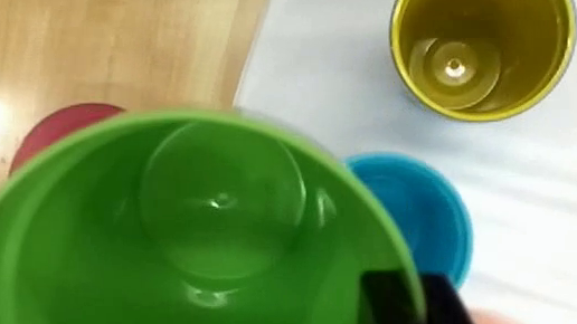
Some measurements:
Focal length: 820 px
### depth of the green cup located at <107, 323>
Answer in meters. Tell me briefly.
Around 0.222 m.

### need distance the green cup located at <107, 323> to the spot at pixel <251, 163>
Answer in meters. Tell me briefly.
Approximately 0.062 m.

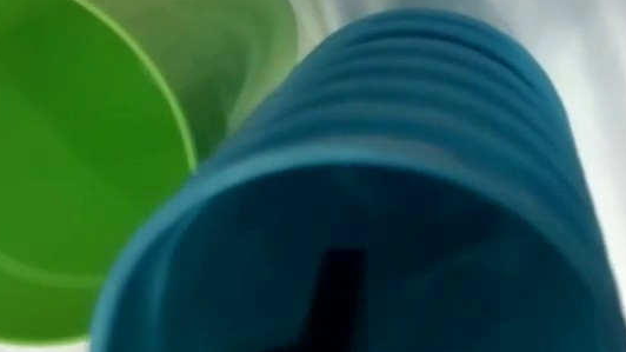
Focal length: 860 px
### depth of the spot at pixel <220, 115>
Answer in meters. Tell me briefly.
Around 0.208 m.

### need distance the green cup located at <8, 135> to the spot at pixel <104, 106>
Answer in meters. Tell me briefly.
Approximately 0.035 m.

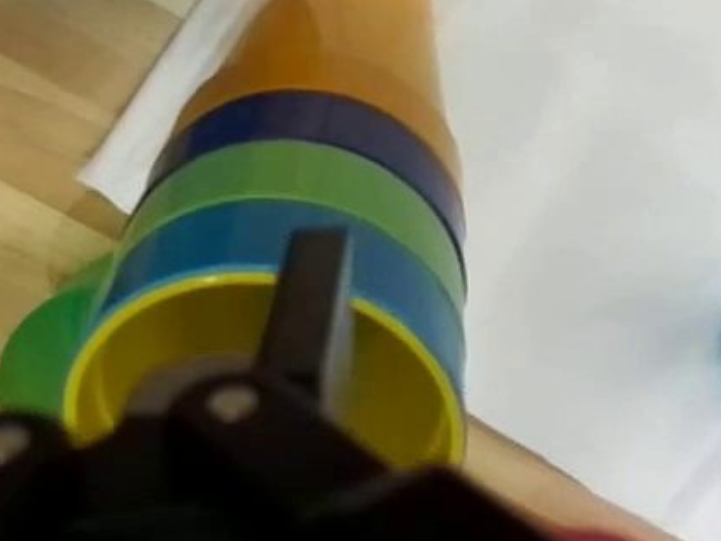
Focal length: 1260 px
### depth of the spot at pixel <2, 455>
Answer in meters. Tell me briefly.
Around 0.107 m.

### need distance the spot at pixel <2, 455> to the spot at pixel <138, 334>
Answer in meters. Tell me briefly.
Approximately 0.176 m.

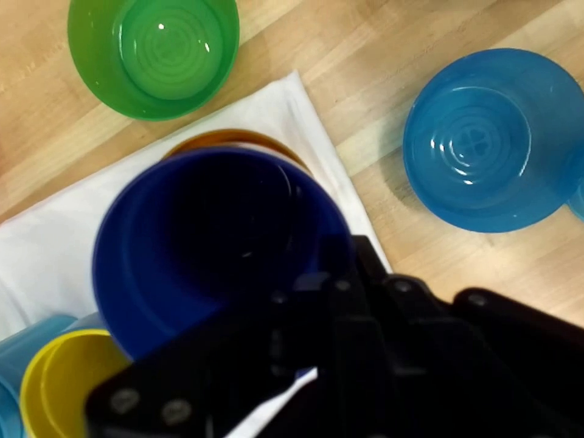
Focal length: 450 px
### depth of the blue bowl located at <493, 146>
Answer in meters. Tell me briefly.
Around 0.344 m.

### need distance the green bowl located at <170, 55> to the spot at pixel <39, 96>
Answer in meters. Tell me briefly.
Approximately 0.117 m.

